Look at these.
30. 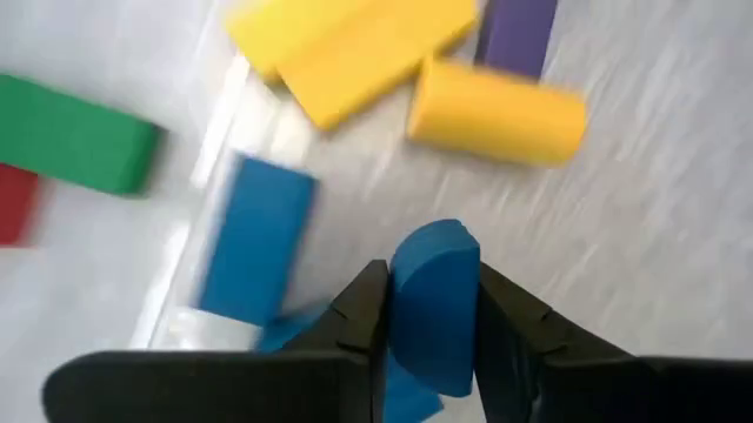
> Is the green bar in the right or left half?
left
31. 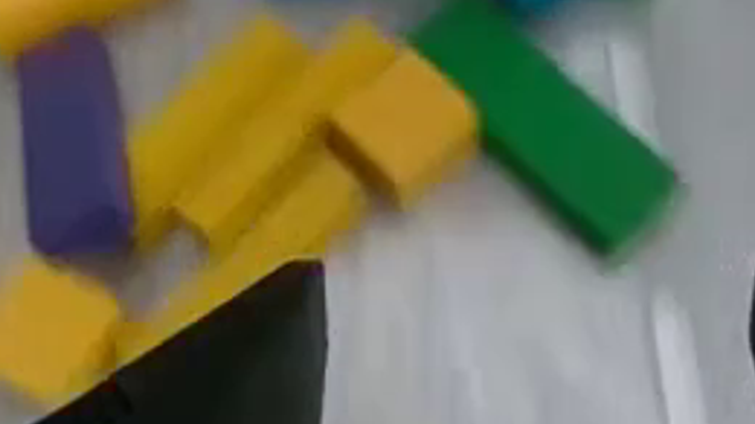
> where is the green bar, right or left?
right
